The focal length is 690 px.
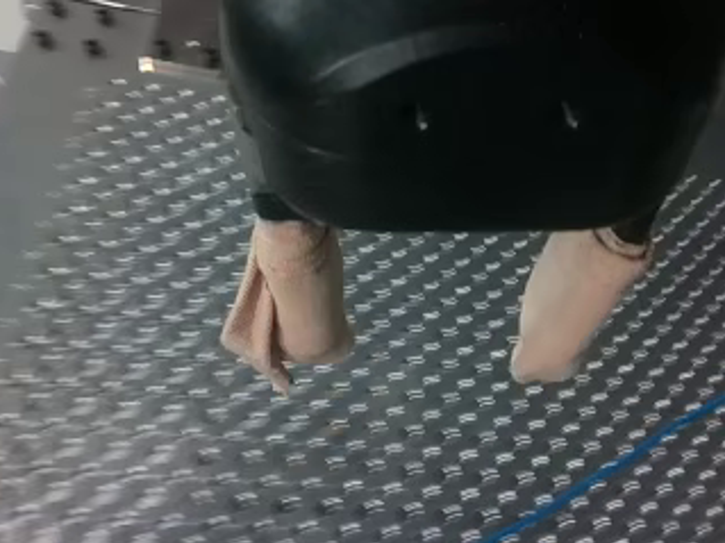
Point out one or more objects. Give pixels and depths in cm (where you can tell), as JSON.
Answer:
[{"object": "blue cable", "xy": [682, 423]}, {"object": "perforated table", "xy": [78, 376], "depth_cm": 33.8}]

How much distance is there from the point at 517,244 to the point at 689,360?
126mm

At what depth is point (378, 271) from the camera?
40.6cm

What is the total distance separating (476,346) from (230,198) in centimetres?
16.8

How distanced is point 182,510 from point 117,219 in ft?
0.54

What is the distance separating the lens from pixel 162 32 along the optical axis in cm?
47.5

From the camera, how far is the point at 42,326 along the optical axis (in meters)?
0.35

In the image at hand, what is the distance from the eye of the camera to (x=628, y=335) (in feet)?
1.36

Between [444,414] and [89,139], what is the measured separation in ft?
0.85

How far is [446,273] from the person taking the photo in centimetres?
41.3

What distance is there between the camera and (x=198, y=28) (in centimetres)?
48.4

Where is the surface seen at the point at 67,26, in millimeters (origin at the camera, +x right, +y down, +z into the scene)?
(-191, -159, 465)

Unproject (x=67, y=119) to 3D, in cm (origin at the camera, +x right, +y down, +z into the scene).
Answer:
(-17.4, -9.0, 42.2)

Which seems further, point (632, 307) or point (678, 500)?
point (632, 307)

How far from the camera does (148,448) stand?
0.33 m

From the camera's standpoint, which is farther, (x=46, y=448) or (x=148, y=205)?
(x=148, y=205)

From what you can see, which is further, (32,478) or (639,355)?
(639,355)

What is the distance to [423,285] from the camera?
1.331 feet
